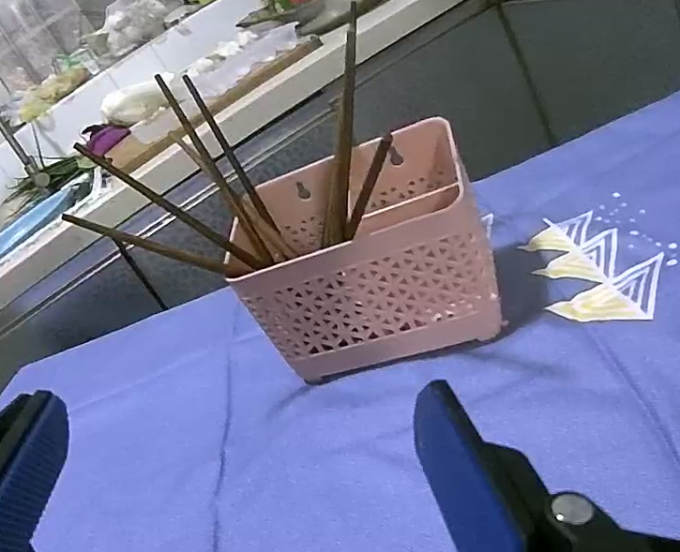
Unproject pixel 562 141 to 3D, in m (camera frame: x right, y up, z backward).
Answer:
(0.426, 0.245, -1.013)

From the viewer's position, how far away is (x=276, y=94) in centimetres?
80.8

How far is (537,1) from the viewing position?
2.678 feet

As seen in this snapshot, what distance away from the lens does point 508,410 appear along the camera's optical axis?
32.1 cm

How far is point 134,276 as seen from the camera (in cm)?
80.9

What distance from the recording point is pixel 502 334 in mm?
372

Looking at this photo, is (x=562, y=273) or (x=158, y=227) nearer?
(x=562, y=273)

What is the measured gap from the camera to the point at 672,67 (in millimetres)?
668

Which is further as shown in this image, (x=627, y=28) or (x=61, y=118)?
(x=61, y=118)

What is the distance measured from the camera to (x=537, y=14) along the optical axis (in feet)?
2.764

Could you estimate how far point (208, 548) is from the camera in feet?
1.073

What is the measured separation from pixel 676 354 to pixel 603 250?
0.113 metres

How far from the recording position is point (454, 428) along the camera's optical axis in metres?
0.101

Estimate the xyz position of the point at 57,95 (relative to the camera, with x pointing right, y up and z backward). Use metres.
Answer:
(-0.629, 0.412, -1.148)

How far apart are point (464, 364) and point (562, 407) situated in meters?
0.078

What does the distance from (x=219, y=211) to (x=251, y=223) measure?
433 millimetres

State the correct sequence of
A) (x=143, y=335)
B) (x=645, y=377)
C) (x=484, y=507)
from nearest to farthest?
1. (x=484, y=507)
2. (x=645, y=377)
3. (x=143, y=335)

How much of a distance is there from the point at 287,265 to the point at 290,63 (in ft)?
2.035

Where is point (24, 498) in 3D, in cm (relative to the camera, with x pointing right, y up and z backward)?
(-5.3, -3.9, -8.4)

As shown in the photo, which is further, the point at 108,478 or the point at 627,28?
the point at 627,28

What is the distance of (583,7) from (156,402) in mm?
783

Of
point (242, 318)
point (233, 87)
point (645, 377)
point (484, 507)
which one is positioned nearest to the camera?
point (484, 507)

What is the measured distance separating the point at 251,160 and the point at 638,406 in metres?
0.664
